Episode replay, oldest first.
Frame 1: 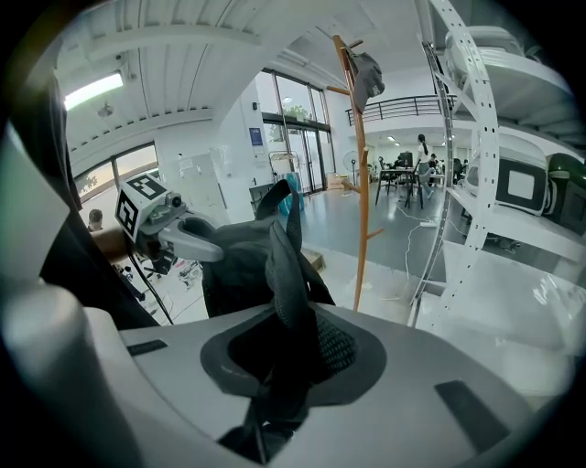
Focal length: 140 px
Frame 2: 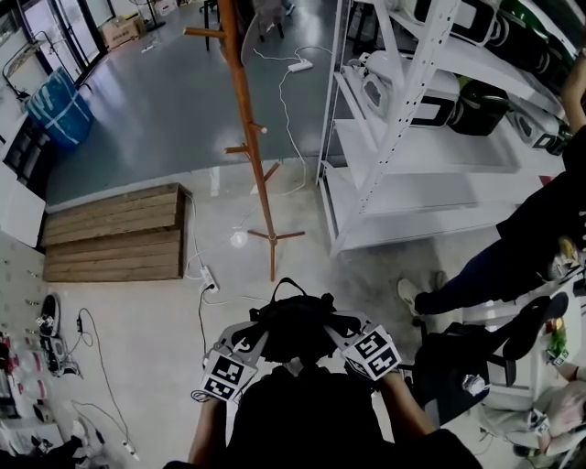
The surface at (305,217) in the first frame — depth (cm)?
276 centimetres
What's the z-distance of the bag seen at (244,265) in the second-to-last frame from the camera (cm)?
17 centimetres
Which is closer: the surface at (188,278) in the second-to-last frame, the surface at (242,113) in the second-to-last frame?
the surface at (188,278) in the second-to-last frame
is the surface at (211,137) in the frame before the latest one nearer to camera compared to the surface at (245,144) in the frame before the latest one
yep
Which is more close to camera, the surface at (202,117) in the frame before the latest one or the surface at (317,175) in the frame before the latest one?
the surface at (202,117) in the frame before the latest one
